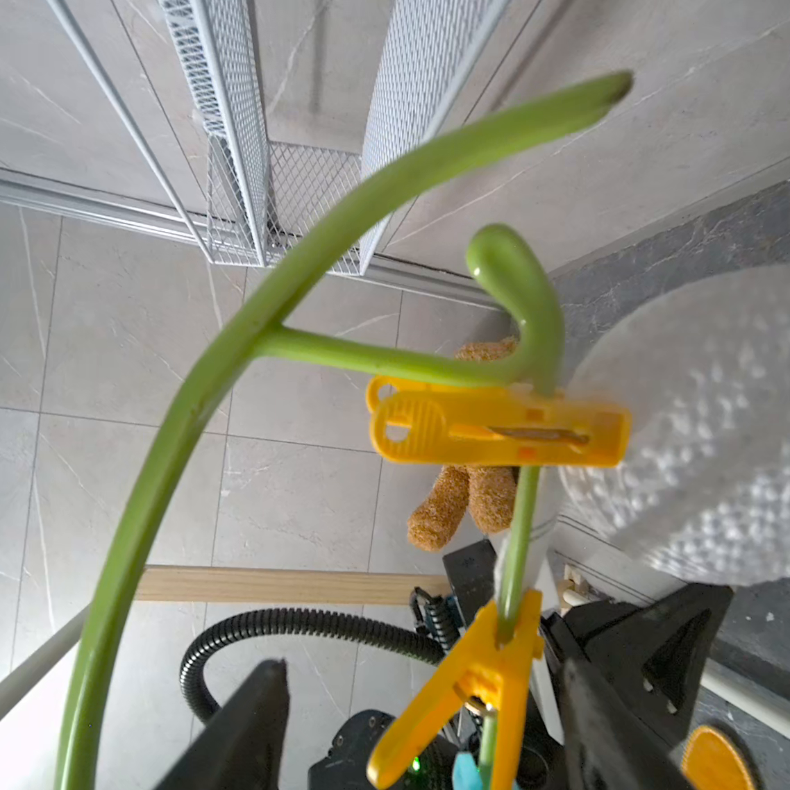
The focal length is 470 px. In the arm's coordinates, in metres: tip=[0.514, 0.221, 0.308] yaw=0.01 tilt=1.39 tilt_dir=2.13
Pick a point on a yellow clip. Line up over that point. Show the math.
Yellow clip: pixel (484, 672)
Going straight down, the gripper lands at: (432, 683)
Error right in the image ≈ -0.027 m (as if seen from straight overhead; perspective puts the point's pixel right of the landing spot)
Error up in the image ≈ 0.004 m
Image right, in the arm's axes = (cos(yaw), sin(yaw)) = (cos(0.01), sin(0.01)) = (1.000, 0.010)
Image up, in the arm's axes = (-sin(yaw), cos(yaw)) = (-0.010, 1.000)
Move = error right * image right + error up * image up = -0.027 * (1.000, 0.010) + 0.004 * (-0.010, 1.000) = (-0.027, 0.004) m
Goal = tip + move = (0.514, 0.221) + (-0.027, 0.004) = (0.487, 0.225) m
Distance to move = sqrt((-0.027)^2 + 0.004^2) = 0.027 m
Lined up before the move (within 0.02 m)? 0.027 >= 0.02, so no
